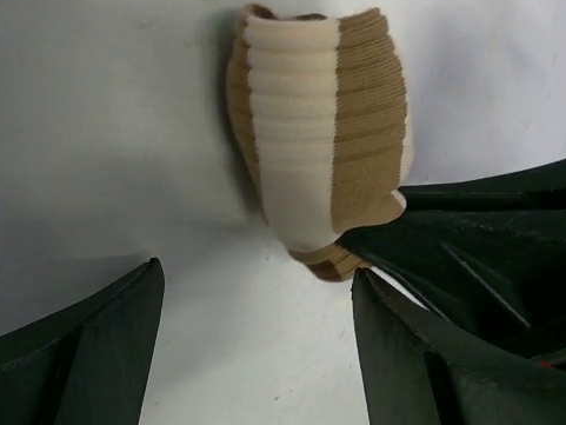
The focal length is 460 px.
more distant of point (332, 386) / point (181, 196): Point (332, 386)
nearer of point (523, 186) and point (100, 300): Point (100, 300)
direct distance point (523, 186)–point (100, 300): 5.6 inches
point (512, 196)/point (248, 95) farther from lens: Point (512, 196)
